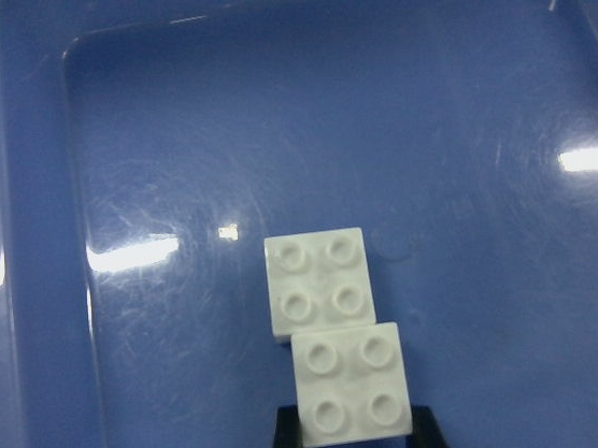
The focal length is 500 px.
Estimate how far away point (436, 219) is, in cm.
18.2
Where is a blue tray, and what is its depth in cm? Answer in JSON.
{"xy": [154, 136], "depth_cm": 19.1}
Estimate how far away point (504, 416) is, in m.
0.162
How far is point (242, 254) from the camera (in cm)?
17.7
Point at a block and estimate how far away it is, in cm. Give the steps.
Position in the image: (352, 391)
Edges: (343, 328), (358, 439)
Size in the image = √((358 - 343)² + (439 - 328)²) = 112 px
True size ≈ 3.1 cm
Distance = focal length · true size / size in the image = 500 · 3.1 / 112 = 13.8 cm
